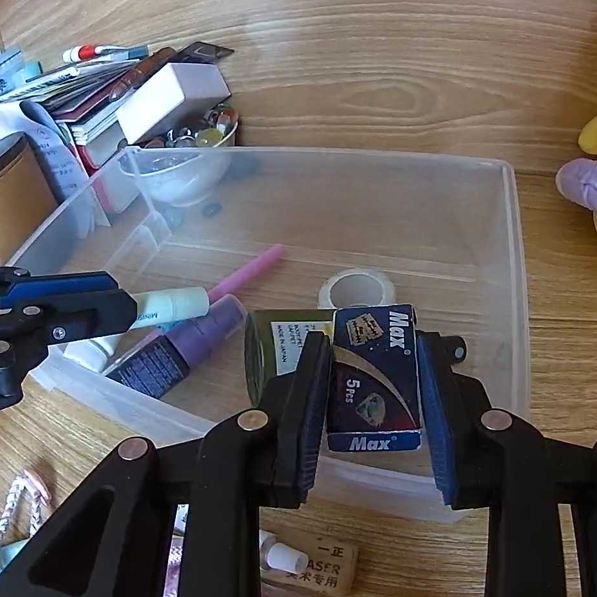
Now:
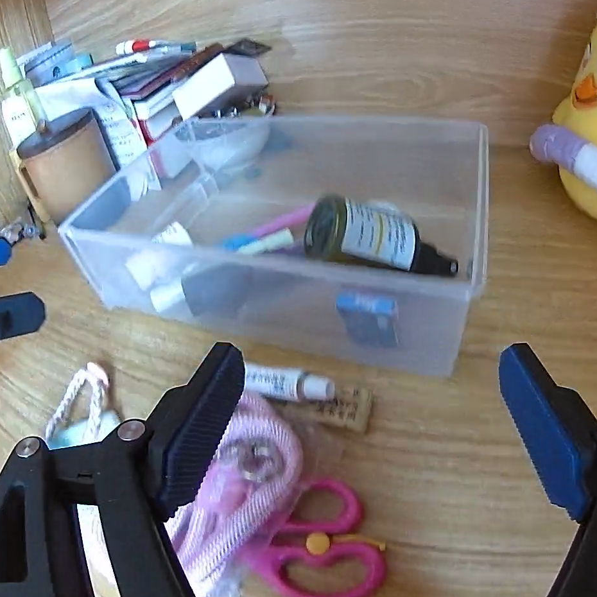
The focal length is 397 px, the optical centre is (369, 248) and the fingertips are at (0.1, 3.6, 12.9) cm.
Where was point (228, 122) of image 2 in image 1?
[177, 150]
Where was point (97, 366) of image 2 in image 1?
[35, 474]
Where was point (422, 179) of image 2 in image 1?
[421, 228]
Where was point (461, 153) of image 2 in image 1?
[475, 198]
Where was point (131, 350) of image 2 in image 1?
[71, 450]
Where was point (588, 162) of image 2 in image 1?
out of view
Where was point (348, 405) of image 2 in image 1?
[327, 568]
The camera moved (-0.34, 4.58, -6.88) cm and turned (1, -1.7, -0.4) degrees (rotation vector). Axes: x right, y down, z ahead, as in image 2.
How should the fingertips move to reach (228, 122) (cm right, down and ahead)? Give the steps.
Same point in image 1: (177, 150)
Lens distortion: too large to triangulate
Depth by eye ≈ 30.5 cm
Right of the camera ≈ -11.8 cm
Down from the camera ≈ -10.5 cm
Offset = (right, down, depth) - fingertips = (-11.8, -10.5, 30.5) - (0.1, 3.6, 12.9) = (-11.9, -14.1, 17.6) cm
Between the fingers? no
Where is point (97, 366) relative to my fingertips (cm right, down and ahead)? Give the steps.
Same point in image 1: (35, 474)
Lens distortion: too large to triangulate
Depth by eye ≈ 19.6 cm
Right of the camera ≈ -16.8 cm
Down from the camera ≈ 7.3 cm
Offset = (right, down, depth) - fingertips = (-16.8, 7.3, 19.6) - (0.1, 3.6, 12.9) = (-16.9, 3.7, 6.7) cm
Between the fingers? no
